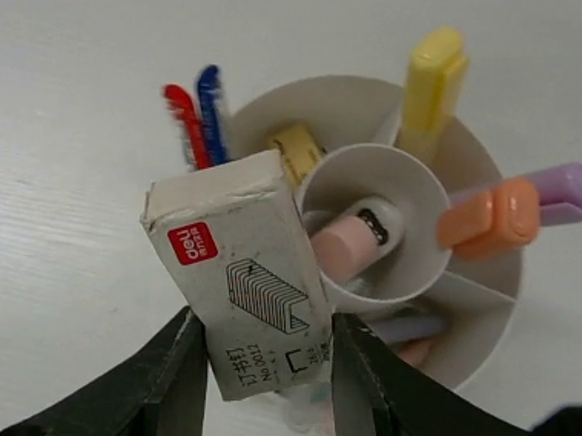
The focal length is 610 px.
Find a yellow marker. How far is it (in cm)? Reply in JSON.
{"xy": [438, 60], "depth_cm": 21.4}
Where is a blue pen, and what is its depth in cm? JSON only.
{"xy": [214, 142], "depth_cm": 22.6}
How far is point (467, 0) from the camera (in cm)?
39.9
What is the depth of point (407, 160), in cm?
24.3
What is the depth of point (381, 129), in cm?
27.1
